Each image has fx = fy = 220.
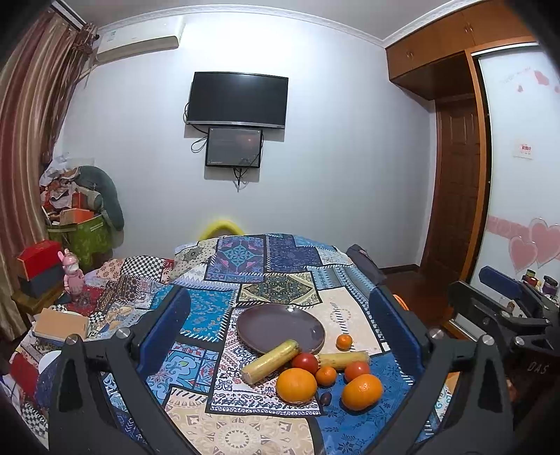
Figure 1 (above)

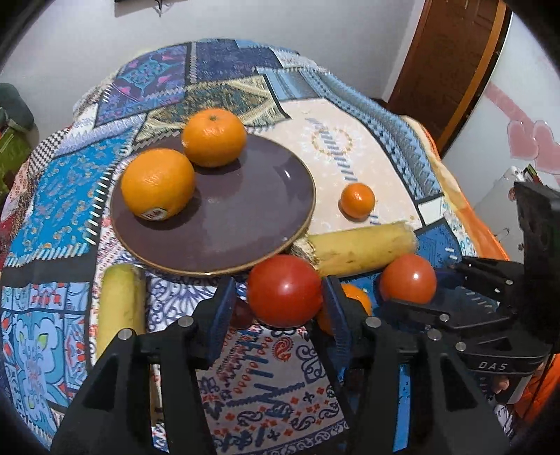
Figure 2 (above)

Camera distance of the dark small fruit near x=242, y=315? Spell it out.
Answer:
thirteen centimetres
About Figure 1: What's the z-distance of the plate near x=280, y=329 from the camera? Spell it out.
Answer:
forty-five centimetres
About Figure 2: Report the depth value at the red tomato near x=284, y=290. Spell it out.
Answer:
eleven centimetres
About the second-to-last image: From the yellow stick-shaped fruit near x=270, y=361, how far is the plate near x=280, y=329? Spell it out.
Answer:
fifteen centimetres
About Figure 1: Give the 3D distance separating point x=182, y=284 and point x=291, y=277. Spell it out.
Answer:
thirty-six centimetres
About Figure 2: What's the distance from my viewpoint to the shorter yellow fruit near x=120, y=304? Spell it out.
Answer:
ten centimetres
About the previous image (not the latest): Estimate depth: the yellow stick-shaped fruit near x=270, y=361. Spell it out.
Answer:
thirty centimetres
